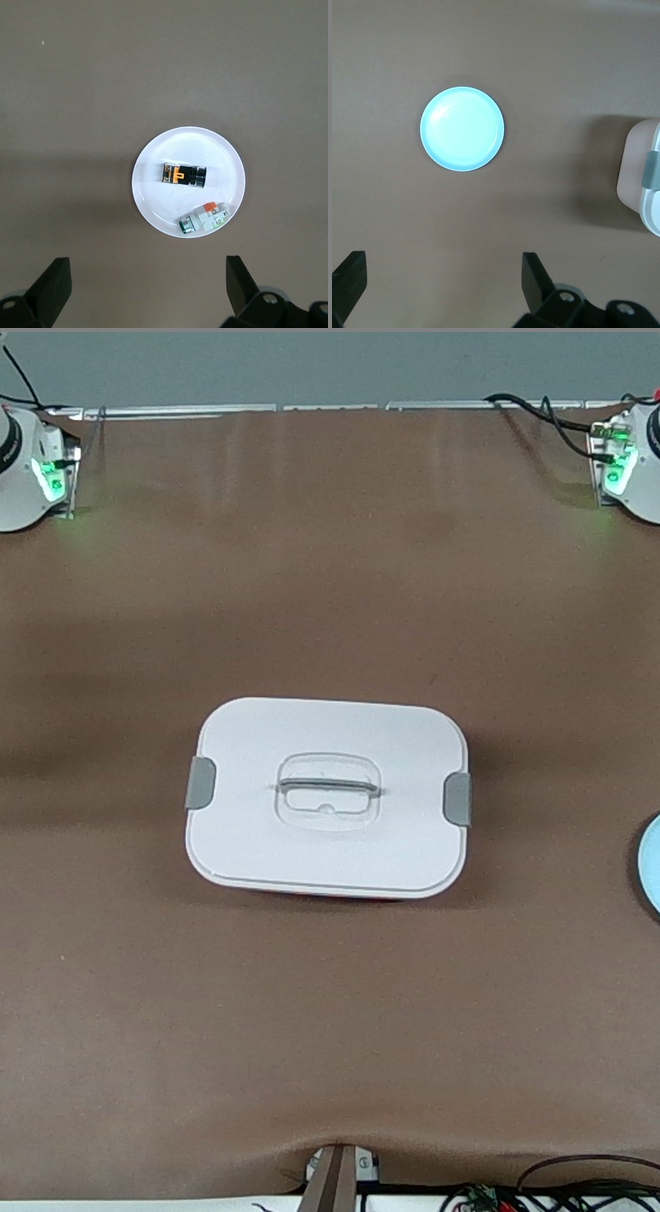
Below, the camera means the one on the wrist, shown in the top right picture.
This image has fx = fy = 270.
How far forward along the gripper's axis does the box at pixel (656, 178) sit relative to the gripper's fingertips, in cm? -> 27.8
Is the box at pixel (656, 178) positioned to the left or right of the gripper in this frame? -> right
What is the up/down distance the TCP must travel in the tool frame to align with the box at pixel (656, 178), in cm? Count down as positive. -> -1.8
